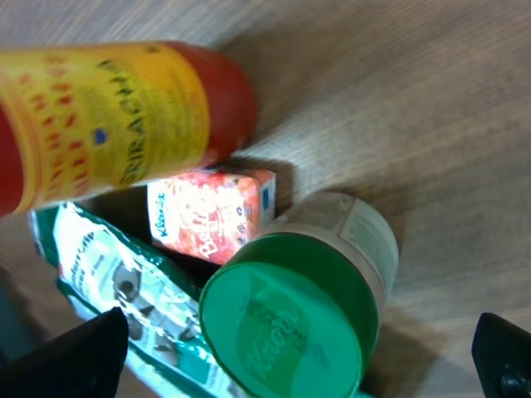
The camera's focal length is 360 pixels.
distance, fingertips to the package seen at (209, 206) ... 117 millimetres
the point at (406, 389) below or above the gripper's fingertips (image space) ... below
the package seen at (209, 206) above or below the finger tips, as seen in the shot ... above
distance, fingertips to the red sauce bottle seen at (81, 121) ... 88 millimetres
